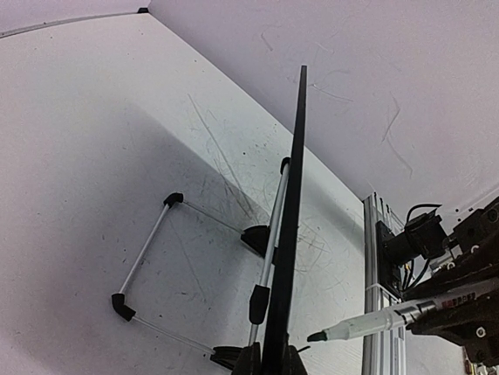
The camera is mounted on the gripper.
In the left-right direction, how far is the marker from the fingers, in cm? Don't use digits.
Right five centimetres.

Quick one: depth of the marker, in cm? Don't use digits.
Eleven centimetres.

